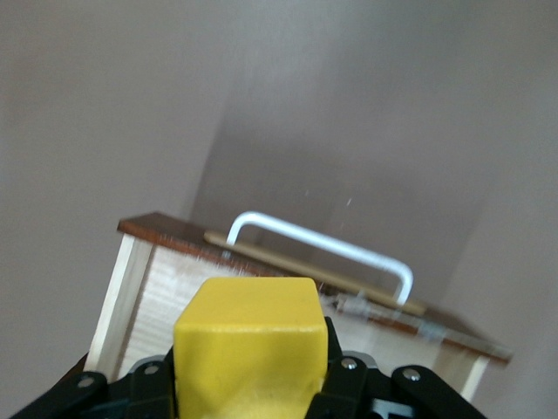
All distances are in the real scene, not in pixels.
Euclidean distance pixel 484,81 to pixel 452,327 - 29.6 cm
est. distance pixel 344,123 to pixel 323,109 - 3.1 cm
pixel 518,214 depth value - 42.7 cm
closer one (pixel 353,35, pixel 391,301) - pixel 391,301
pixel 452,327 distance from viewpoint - 28.5 cm
